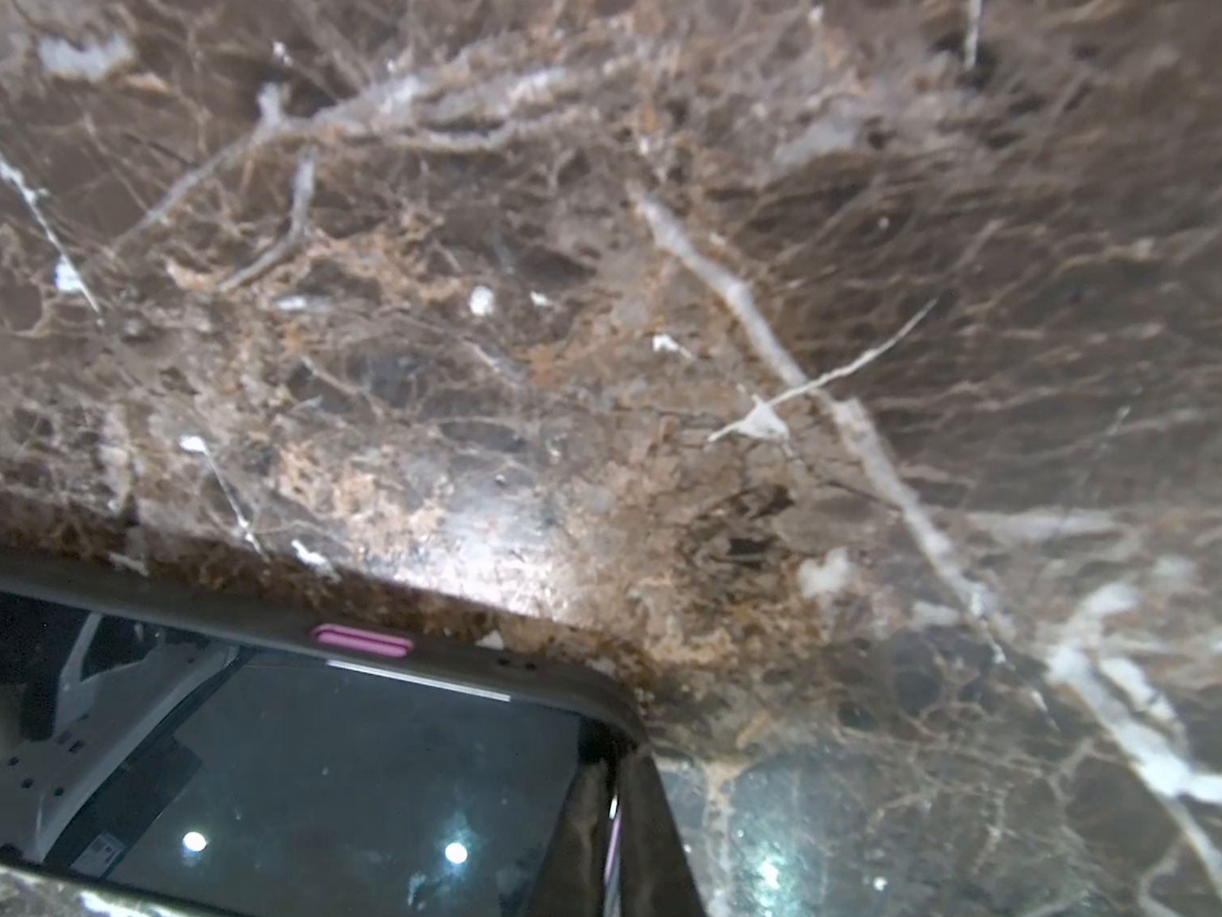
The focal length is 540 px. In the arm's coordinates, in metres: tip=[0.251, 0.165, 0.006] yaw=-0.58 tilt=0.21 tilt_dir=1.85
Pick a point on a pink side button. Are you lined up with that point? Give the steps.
Pink side button: pixel (362, 640)
Going straight down, the gripper lands at: (615, 741)
Offset right in the picture: about -0.046 m
Offset up in the picture: about 0.020 m
Picture right, in the arm's axes = (cos(yaw), sin(yaw)) = (cos(-0.58), sin(-0.58)) = (0.836, -0.548)
Picture up, in the arm's axes = (-sin(yaw), cos(yaw)) = (0.548, 0.836)
Move = offset right * picture right + offset up * picture up = -0.046 * (0.836, -0.548) + 0.020 * (0.548, 0.836) = (-0.027, 0.042) m
New position = tip + move = (0.251, 0.165) + (-0.027, 0.042) = (0.224, 0.207) m
Length of the move = sqrt((-0.027)^2 + 0.042^2) = 0.050 m
Lined up (within 0.02 m)? 0.050 >= 0.02, so no
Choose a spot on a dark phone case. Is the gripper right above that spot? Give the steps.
Dark phone case: pixel (218, 600)
Going straight down, the gripper lands at: (615, 741)
Offset right in the picture: about -0.077 m
Offset up in the picture: about 0.024 m
Picture right, in the arm's axes = (cos(yaw), sin(yaw)) = (cos(-0.58), sin(-0.58)) = (0.836, -0.548)
Picture up, in the arm's axes = (-sin(yaw), cos(yaw)) = (0.548, 0.836)
Move = offset right * picture right + offset up * picture up = -0.077 * (0.836, -0.548) + 0.024 * (0.548, 0.836) = (-0.051, 0.062) m
New position = tip + move = (0.251, 0.165) + (-0.051, 0.062) = (0.200, 0.227) m
Length of the move = sqrt((-0.051)^2 + 0.062^2) = 0.080 m
Lined up (within 0.02 m)? 0.080 >= 0.02, so no
